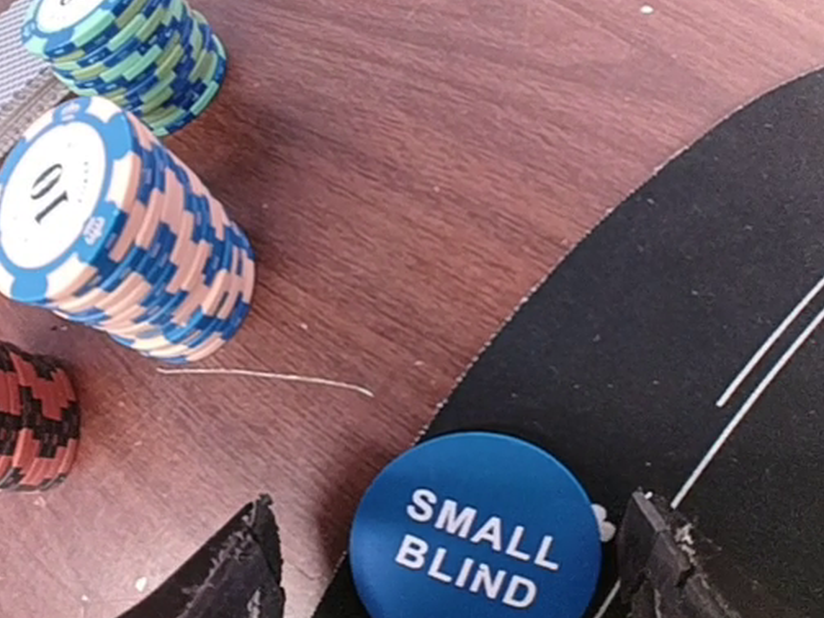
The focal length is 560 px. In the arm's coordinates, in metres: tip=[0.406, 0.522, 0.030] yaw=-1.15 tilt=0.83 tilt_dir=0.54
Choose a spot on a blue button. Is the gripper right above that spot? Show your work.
Blue button: at (476, 538)
Going straight down, the gripper lands at: (455, 533)
Error right in the picture ≈ 0.004 m
Error up in the picture ≈ -0.001 m
Picture right, in the arm's axes = (cos(yaw), sin(yaw)) = (cos(-1.15), sin(-1.15)) = (0.408, -0.913)
Picture up, in the arm's axes = (-sin(yaw), cos(yaw)) = (0.913, 0.408)
Move = error right · picture right + error up · picture up = 0.004 · (0.408, -0.913) + (-0.001) · (0.913, 0.408) = (0.001, -0.004) m
Goal = tip + move = (0.406, 0.522) + (0.001, -0.004) = (0.407, 0.518) m
Distance to move = √(0.001² + (-0.004)²) = 0.004 m
Lined up (within 0.02 m)? 0.004 < 0.02, so yes
